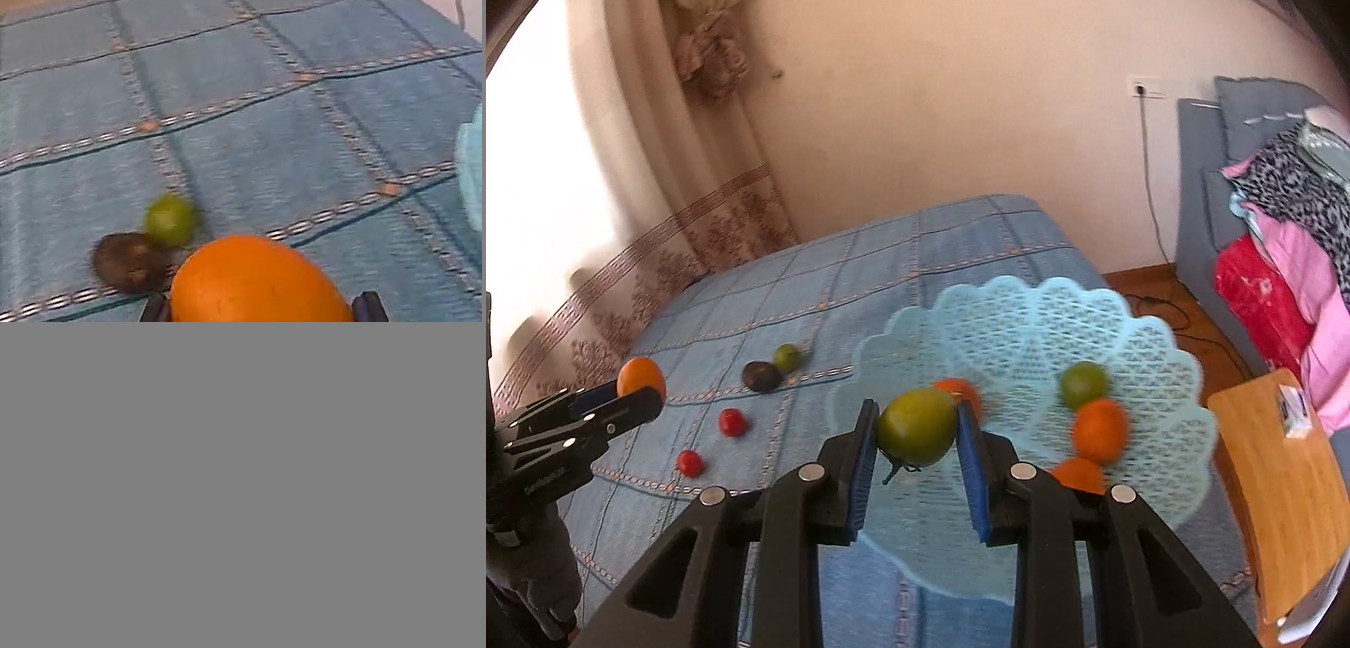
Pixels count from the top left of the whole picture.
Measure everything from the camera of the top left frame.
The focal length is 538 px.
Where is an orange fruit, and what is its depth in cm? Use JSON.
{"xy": [264, 320], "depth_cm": 10.4}
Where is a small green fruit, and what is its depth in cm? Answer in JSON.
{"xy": [172, 218], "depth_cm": 28.6}
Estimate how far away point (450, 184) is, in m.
0.329
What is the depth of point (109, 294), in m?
0.273
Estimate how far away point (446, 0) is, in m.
1.551
